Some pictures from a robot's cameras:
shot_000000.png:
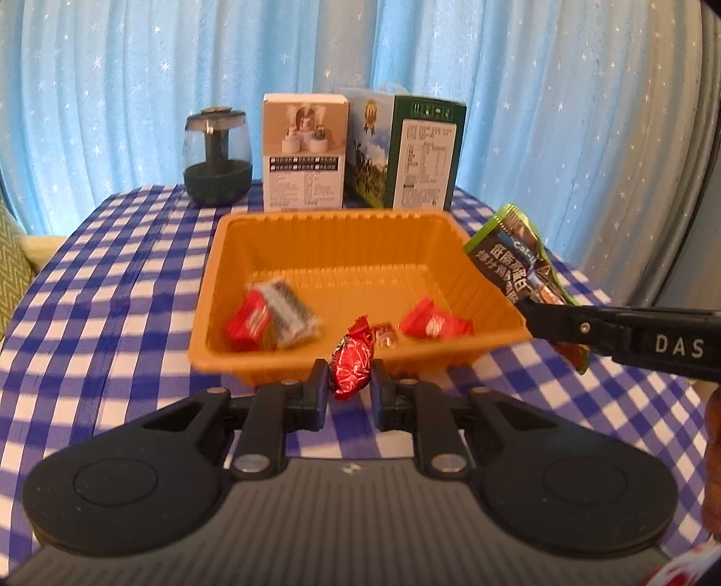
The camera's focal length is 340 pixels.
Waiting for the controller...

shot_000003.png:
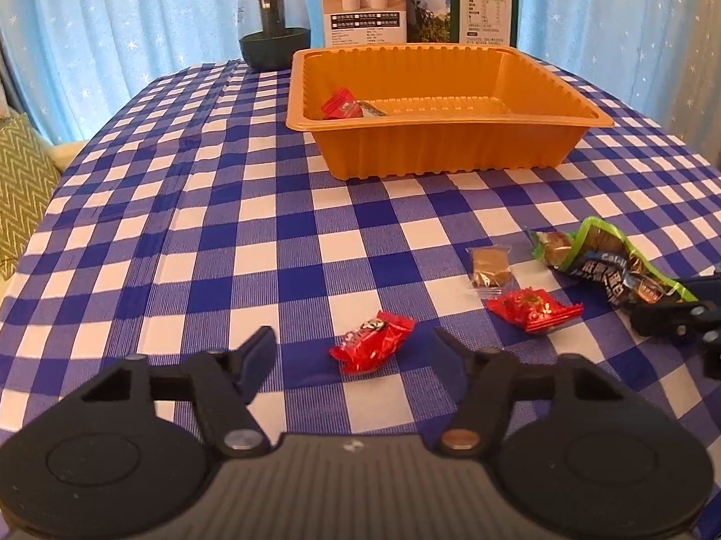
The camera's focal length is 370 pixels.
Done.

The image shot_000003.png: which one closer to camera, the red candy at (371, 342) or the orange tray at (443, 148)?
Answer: The red candy is closer.
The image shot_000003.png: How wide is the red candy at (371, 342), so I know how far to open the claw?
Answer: My estimate is 2.1cm.
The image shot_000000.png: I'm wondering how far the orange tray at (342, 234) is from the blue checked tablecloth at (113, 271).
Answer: It comes to 30.7cm.
